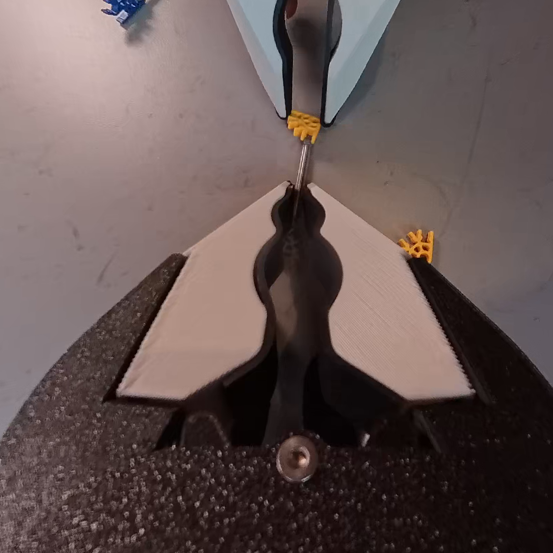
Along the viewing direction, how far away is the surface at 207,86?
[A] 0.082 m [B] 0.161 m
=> B
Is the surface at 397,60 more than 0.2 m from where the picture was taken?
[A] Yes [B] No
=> B
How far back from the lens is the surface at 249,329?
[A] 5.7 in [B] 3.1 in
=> B
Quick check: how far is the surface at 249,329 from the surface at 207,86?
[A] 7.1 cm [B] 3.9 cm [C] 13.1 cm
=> C
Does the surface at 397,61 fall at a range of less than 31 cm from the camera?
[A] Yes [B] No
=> A
